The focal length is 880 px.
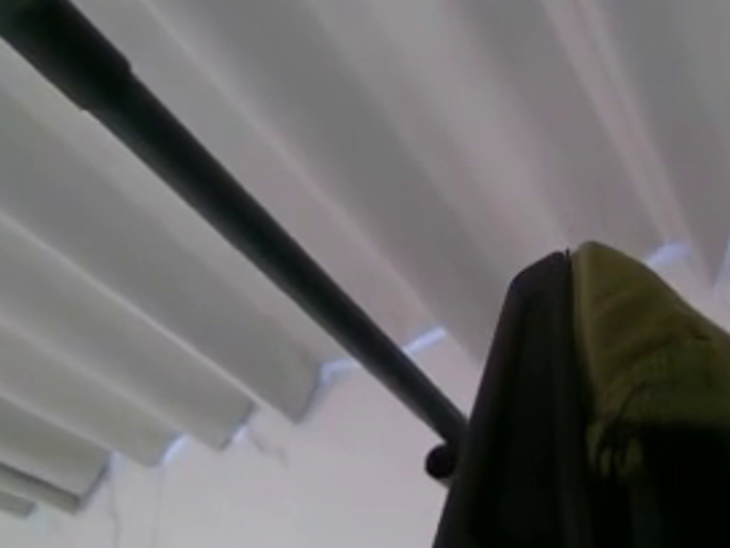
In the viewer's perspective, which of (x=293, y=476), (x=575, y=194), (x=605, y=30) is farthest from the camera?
(x=293, y=476)

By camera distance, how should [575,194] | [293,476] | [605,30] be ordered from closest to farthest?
[605,30], [575,194], [293,476]

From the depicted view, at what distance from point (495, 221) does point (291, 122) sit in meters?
0.405

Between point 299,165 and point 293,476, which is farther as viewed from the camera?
point 293,476

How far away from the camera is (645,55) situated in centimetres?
108.0

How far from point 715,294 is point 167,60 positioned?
2.864 feet

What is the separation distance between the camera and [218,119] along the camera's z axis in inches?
44.61

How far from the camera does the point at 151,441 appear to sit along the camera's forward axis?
1.731 metres

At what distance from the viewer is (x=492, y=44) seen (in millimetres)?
1093

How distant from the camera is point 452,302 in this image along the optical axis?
141.6 centimetres

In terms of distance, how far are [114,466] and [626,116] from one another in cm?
124.5

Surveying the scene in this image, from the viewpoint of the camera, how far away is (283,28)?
1.057 m

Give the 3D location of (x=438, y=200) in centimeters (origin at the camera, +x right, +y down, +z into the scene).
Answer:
(11.9, -11.1, 132.1)

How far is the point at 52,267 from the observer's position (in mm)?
1350

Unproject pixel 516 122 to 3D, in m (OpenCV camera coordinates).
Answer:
(0.215, -0.210, 1.191)

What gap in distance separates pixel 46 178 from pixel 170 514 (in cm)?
72.9

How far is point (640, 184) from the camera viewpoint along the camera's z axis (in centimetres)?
128.6

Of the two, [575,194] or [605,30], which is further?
[575,194]

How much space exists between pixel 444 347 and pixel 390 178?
1.346ft

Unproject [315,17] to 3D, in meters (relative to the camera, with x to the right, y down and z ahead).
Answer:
(-0.052, -0.305, 1.065)

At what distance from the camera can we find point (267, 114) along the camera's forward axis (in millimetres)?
1101

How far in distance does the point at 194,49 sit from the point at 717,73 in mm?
683
